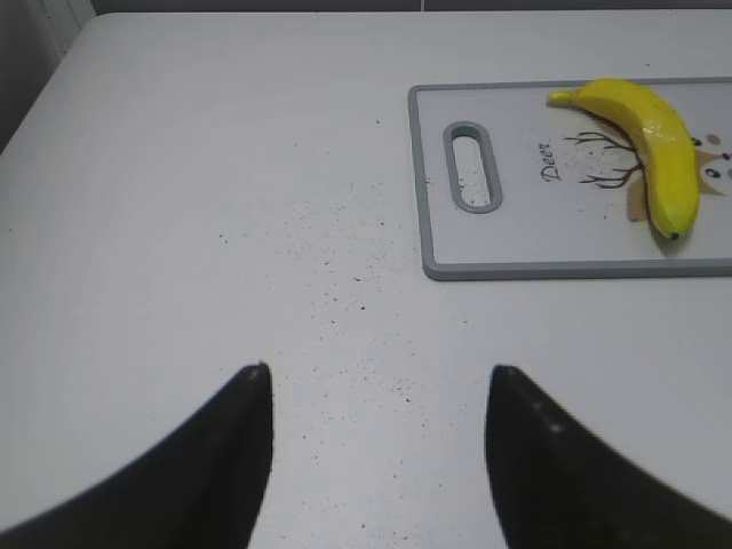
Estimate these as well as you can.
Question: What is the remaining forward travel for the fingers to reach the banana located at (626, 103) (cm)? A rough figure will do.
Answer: 39

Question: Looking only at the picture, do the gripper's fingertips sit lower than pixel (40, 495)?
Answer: no

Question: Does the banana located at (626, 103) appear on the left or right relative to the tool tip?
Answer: right

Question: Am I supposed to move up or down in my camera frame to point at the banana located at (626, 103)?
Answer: up

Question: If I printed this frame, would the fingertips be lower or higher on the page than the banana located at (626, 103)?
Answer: lower

